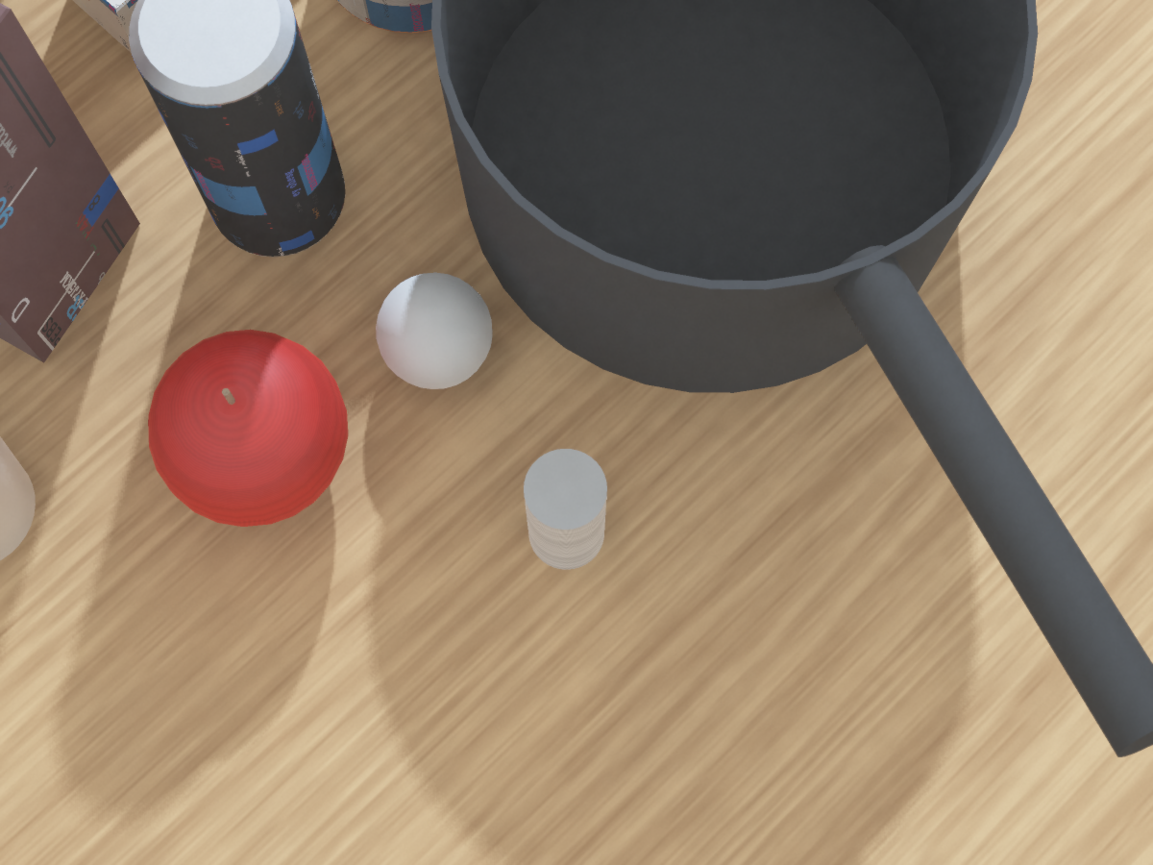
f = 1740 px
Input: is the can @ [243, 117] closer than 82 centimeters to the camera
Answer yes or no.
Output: yes
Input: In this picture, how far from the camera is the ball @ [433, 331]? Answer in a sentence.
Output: Its depth is about 62.1 centimeters.
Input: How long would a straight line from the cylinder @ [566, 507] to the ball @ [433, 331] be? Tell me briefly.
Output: Estimated: 8.8 centimeters.
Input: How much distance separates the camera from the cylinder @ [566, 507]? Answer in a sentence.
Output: The camera is 58.0 centimeters from the cylinder @ [566, 507].
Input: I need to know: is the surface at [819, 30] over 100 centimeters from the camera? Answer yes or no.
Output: no
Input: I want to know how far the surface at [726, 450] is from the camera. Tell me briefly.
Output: Close to 65.2 centimeters.
